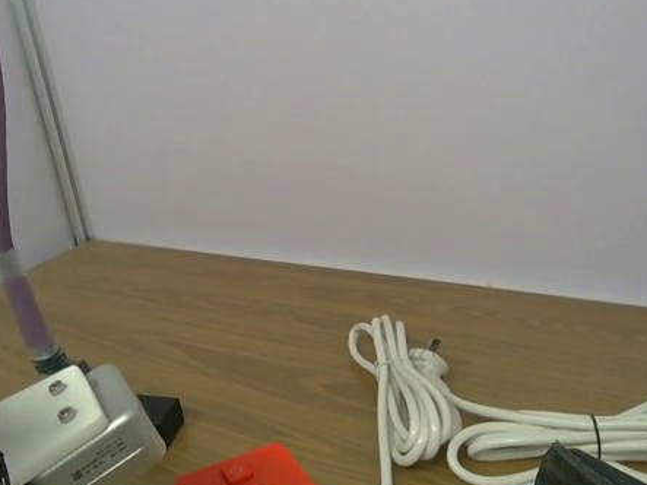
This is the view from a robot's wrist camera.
From the lens, the surface at column 329, row 338 is about 55.6 cm away.
From where the picture was taken, the surface at column 27, row 441 is about 17.6 cm away.
From the camera's viewpoint, the farther of the surface at column 73, row 184 and the surface at column 164, row 119 is the surface at column 73, row 184.
